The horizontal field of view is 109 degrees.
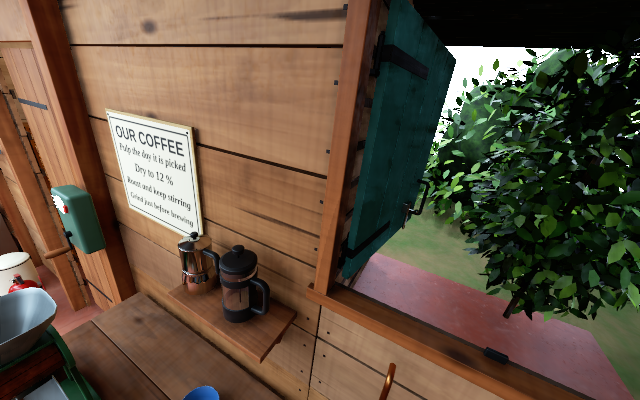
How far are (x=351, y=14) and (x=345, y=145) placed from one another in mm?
212

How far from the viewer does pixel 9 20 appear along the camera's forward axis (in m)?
1.061

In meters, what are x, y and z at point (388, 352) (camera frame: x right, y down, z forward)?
(0.177, 0.395, 0.595)

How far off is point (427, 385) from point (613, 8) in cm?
230.7

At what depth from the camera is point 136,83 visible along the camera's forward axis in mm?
752

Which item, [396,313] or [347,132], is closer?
[347,132]

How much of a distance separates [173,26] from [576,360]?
3689 millimetres

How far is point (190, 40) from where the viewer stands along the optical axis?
0.593 m

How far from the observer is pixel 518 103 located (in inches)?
149.14

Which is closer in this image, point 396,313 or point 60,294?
point 396,313

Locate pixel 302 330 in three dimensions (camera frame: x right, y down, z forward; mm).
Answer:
(-55, 413, 728)

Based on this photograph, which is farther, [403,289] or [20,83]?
[403,289]

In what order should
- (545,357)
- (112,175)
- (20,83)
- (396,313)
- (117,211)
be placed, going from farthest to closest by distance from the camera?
(545,357), (20,83), (117,211), (112,175), (396,313)

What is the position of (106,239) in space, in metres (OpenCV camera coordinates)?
(-1.059, 0.196, 1.139)

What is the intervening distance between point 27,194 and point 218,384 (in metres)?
1.945

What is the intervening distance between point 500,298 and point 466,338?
1134 millimetres

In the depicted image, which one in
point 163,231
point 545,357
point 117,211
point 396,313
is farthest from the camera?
point 545,357

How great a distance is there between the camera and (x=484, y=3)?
4.925 ft

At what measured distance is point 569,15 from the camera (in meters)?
1.497

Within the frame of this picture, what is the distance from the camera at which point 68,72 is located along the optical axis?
881 millimetres

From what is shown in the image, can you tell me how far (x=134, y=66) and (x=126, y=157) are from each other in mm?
349

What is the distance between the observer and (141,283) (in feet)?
4.229

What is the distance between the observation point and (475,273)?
3337 millimetres
